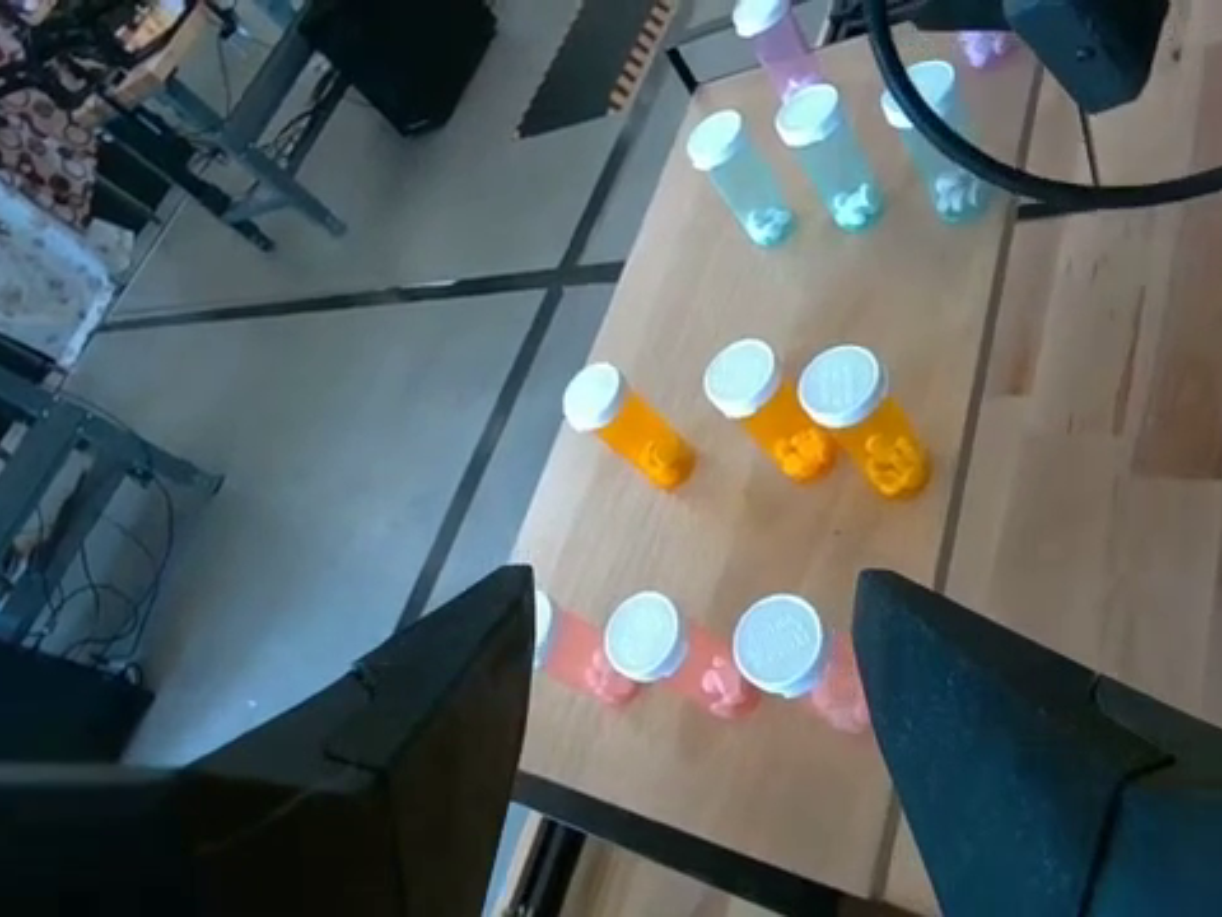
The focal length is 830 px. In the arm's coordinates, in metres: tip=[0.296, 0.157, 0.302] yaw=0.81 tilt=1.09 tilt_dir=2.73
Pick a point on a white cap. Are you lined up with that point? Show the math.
White cap: pixel (841, 383)
Going straight down, the gripper lands at: (1109, 914)
Gap right in the image: about -0.005 m
Gap up in the image: about 0.123 m
Image right, in the arm's axes = (cos(yaw), sin(yaw)) = (cos(0.81), sin(0.81)) = (0.689, 0.724)
Image up, in the arm's axes = (-sin(yaw), cos(yaw)) = (-0.724, 0.689)
Move = gap right * image right + gap up * image up = -0.005 * (0.689, 0.724) + 0.123 * (-0.724, 0.689) = (-0.092, 0.081) m
Target = tip + move = (0.296, 0.157) + (-0.092, 0.081) = (0.204, 0.238) m
Distance to move = sqrt((-0.092)^2 + 0.081^2) = 0.123 m
Lined up (within 0.02 m)? 0.123 >= 0.02, so no
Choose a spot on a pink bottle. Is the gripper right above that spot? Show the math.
Pink bottle: pixel (665, 650)
Going straight down, the gripper lands at: (1109, 914)
Gap right in the image: about -0.073 m
Gap up in the image: about 0.052 m
Image right, in the arm's axes = (cos(yaw), sin(yaw)) = (cos(0.81), sin(0.81)) = (0.689, 0.724)
Image up, in the arm's axes = (-sin(yaw), cos(yaw)) = (-0.724, 0.689)
Move = gap right * image right + gap up * image up = -0.073 * (0.689, 0.724) + 0.052 * (-0.724, 0.689) = (-0.088, -0.017) m
Target = tip + move = (0.296, 0.157) + (-0.088, -0.017) = (0.208, 0.140) m
Distance to move = sqrt((-0.088)^2 + (-0.017)^2) = 0.090 m
Lined up (within 0.02 m)? 0.090 >= 0.02, so no
